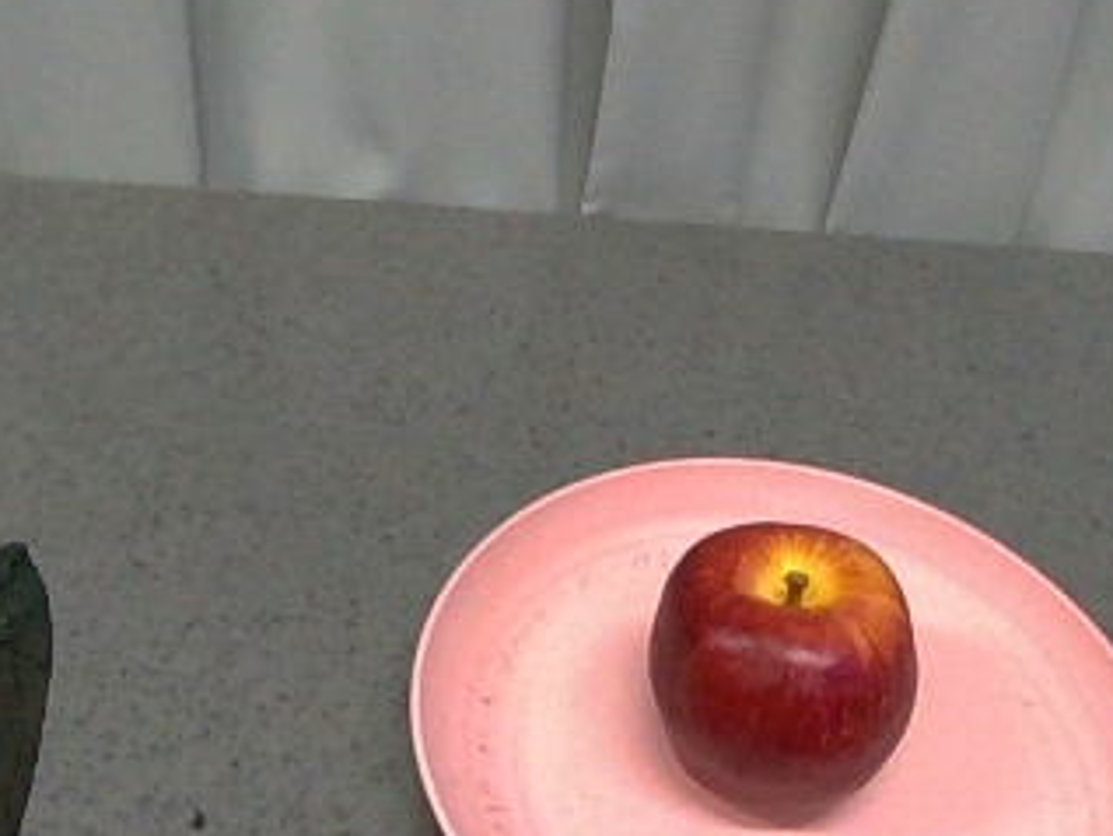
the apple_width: 7.3cm
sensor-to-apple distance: 37.9cm
